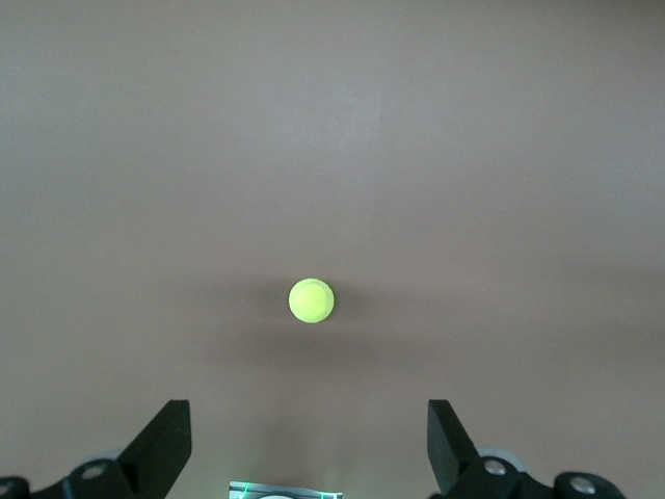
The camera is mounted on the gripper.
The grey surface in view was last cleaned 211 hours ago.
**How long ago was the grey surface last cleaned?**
It was last cleaned 211 hours ago.

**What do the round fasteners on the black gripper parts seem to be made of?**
They seem to be made of metal.

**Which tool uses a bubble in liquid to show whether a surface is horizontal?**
A spirit level

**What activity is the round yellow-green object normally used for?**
Tennis

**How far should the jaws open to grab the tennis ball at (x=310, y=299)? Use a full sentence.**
Side to side, the width of the tennis ball at (x=310, y=299) is about 6.8 cm.

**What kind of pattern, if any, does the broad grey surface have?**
Plain, with no bold pattern

